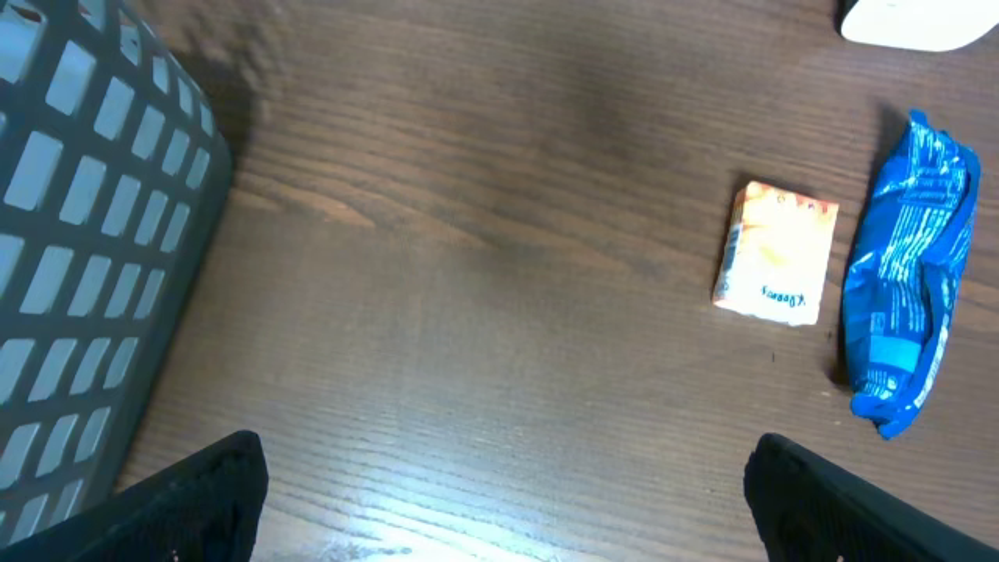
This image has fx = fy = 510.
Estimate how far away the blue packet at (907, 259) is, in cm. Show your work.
Physical size ≈ 17.5 cm
Edge pixels: (870, 418), (938, 131)
Size in pixels = √((938 - 870)² + (418 - 131)²) = 295 px
Distance = focal length · physical size / size in pixels = 510 · 17.5 / 295 = 30.3 cm
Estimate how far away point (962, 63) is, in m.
0.342
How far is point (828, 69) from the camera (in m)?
0.341
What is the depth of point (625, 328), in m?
0.316
